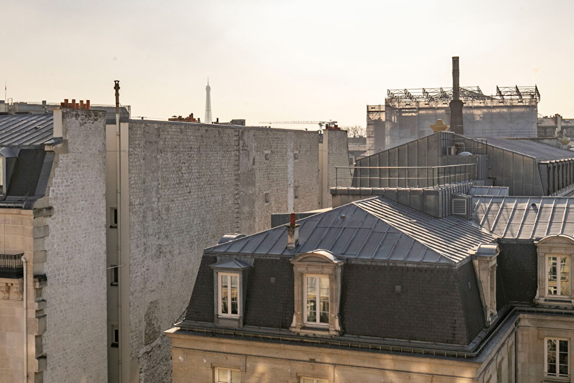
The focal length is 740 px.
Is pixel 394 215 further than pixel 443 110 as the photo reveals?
No

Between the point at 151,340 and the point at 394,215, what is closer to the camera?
the point at 394,215

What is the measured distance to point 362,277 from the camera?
22.7 metres

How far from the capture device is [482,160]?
40.3 meters

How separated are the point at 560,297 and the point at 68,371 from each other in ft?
59.7

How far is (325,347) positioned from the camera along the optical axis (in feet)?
73.1

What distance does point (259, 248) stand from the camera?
24719 mm

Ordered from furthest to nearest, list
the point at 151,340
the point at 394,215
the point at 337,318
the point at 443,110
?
the point at 443,110 > the point at 151,340 > the point at 394,215 > the point at 337,318

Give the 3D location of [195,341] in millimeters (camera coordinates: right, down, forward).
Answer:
(-2976, 4867, 24114)

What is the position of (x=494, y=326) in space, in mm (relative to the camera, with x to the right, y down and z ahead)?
(6741, 4370, 24049)

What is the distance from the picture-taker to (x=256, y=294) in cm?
2398

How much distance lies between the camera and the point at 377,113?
7809 centimetres

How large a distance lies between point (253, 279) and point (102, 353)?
8.91 m

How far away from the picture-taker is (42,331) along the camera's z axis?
26.0m

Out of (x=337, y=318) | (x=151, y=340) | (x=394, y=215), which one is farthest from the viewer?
(x=151, y=340)

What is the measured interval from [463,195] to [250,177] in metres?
13.4

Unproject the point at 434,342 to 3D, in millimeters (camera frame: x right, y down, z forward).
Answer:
(4228, 4331, 21191)

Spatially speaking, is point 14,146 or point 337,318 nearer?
point 337,318

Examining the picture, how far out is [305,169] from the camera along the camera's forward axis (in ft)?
163

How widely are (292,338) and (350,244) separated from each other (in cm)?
358

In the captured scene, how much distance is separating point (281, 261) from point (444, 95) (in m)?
54.2

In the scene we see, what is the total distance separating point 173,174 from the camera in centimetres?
3294

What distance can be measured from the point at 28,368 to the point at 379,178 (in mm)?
15796
